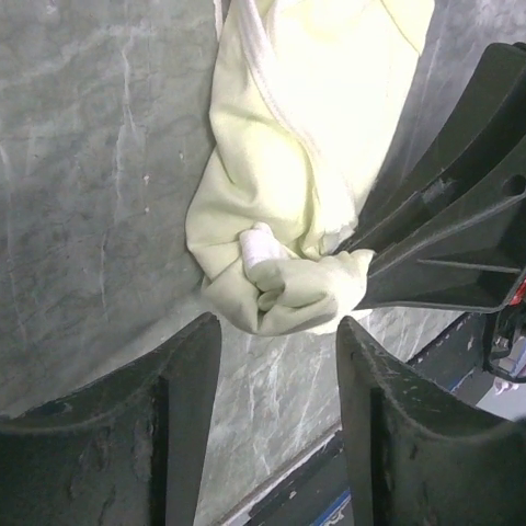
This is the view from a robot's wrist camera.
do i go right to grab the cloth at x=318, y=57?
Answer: yes
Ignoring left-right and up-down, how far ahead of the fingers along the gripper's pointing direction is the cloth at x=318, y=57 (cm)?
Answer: 7.8 cm
